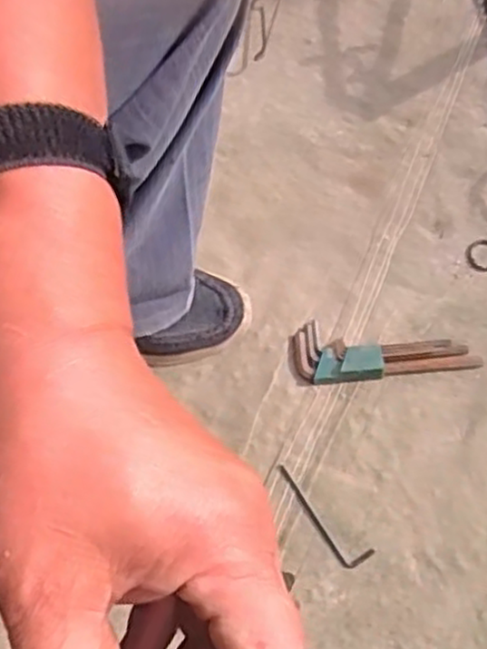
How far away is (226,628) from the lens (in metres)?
0.20

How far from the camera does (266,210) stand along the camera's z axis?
2.552ft

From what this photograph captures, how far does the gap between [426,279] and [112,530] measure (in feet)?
1.90

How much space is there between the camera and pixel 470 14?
32.88 inches

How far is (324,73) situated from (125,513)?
2.415 feet

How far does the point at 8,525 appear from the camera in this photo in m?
0.20

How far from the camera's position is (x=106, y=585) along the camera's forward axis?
0.20m

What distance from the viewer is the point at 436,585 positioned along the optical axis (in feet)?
2.03

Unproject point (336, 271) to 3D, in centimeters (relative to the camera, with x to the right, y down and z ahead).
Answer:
(9.9, -5.4, 74.1)

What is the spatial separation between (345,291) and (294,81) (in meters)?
0.28

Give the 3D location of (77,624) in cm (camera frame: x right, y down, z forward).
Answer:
(-4.3, 8.1, 20.3)

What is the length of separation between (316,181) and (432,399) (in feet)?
0.90

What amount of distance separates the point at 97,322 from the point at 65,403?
1.16 inches

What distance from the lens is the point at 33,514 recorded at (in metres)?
0.20

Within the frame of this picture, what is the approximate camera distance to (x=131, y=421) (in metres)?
0.21

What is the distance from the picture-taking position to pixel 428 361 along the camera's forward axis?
2.252ft

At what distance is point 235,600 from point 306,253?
575 millimetres

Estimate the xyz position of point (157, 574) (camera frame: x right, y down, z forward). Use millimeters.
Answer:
(-22, 69, 204)
